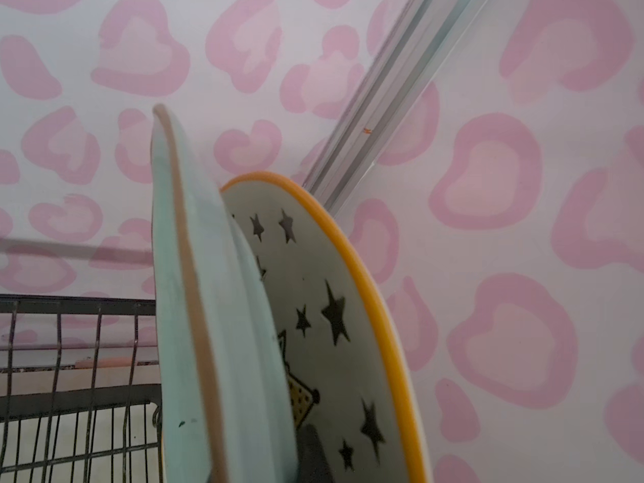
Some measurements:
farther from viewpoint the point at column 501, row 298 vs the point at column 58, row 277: point at column 58, row 277
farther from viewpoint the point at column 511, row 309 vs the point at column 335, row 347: point at column 511, row 309
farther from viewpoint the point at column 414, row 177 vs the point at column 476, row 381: point at column 414, row 177
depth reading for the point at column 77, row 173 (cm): 25.4
